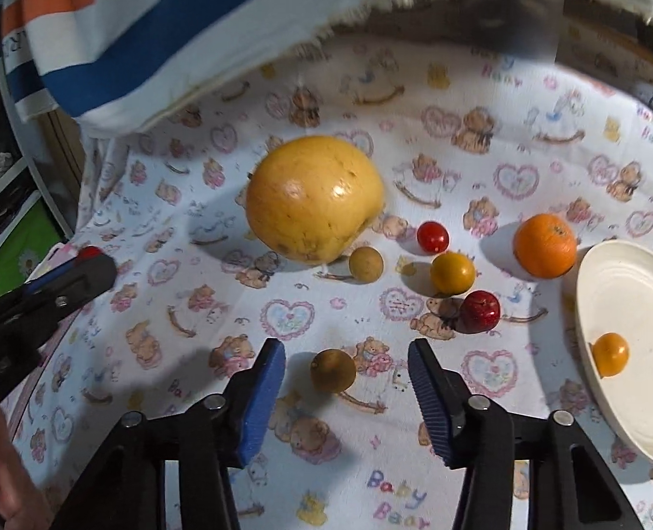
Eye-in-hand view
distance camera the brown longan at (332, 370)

0.140 m

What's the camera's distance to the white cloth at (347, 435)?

0.134 m

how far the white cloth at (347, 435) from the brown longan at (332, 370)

0.036 m

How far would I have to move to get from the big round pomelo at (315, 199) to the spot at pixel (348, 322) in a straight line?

0.077 m

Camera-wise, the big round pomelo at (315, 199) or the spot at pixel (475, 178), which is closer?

the big round pomelo at (315, 199)

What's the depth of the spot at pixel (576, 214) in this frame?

0.170 m

